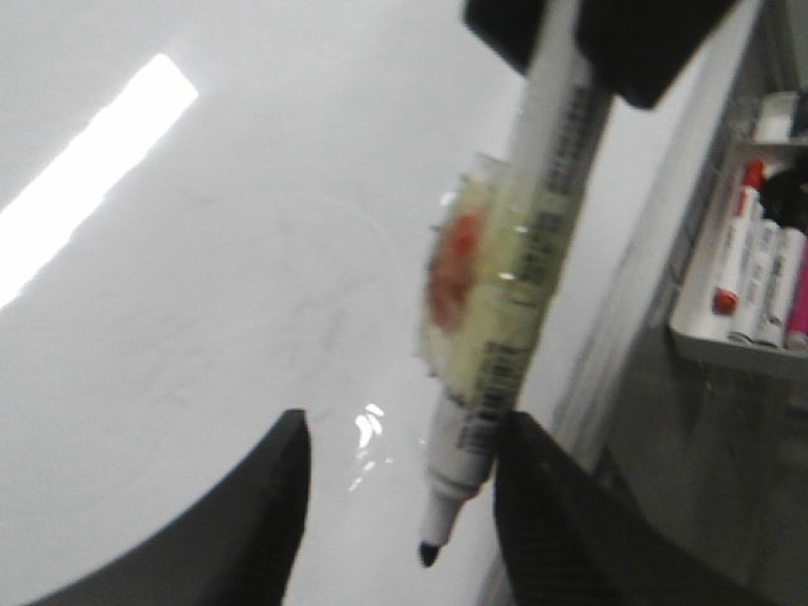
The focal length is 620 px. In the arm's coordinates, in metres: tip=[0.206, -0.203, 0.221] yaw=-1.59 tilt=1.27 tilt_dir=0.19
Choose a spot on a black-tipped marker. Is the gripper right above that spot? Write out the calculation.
Black-tipped marker: at (427, 549)
Going straight down, the gripper lands at: (437, 488)
Offset right in the image ≈ -0.013 m
Offset up in the image ≈ -0.001 m
Image right, in the arm's axes = (cos(yaw), sin(yaw)) = (cos(-1.59), sin(-1.59)) = (-0.019, -1.000)
Image up, in the arm's axes = (-sin(yaw), cos(yaw)) = (1.000, -0.019)
Move = offset right × image right + offset up × image up = -0.013 × (-0.019, -1.000) + (-0.001) × (1.000, -0.019) = (-0.001, 0.013) m
Target = tip + move = (0.206, -0.203) + (-0.001, 0.013) = (0.205, -0.190) m
Distance to move = √((-0.001)² + 0.013²) = 0.013 m
Lined up (within 0.02 m)? 0.013 < 0.02, so yes
